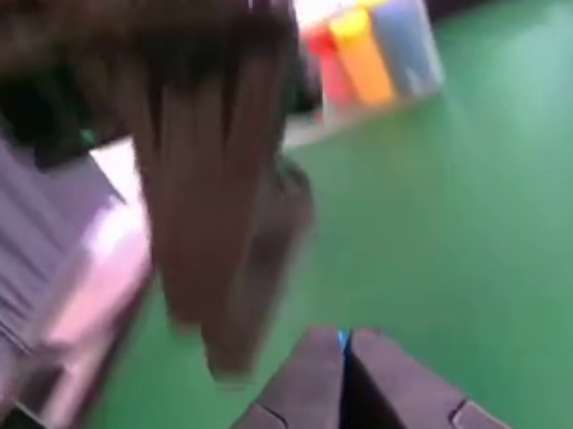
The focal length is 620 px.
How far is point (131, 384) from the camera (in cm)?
35.2
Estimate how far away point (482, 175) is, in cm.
35.2
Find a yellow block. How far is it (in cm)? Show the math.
Position in the image: (350, 27)
Edge pixels: (346, 14), (377, 104)
Apparent span = sqrt((377 - 346)^2 + (104 - 14)^2) = 95 px
Actual span ≈ 6.8 cm
Distance from the camera = focal length * actual span / apparent span = 620 * 6.8 / 95 = 44.4 cm
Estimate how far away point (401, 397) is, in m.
0.08
